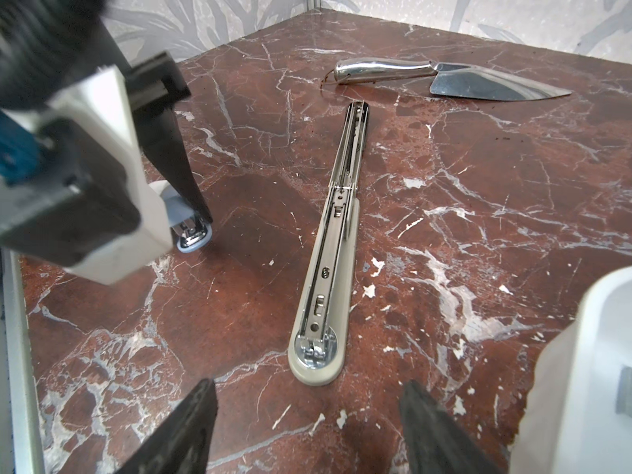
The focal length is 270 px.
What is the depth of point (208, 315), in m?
0.204
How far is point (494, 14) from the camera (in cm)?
46.4
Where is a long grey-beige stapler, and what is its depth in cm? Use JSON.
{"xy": [329, 254], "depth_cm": 19.3}
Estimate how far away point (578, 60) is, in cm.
37.4
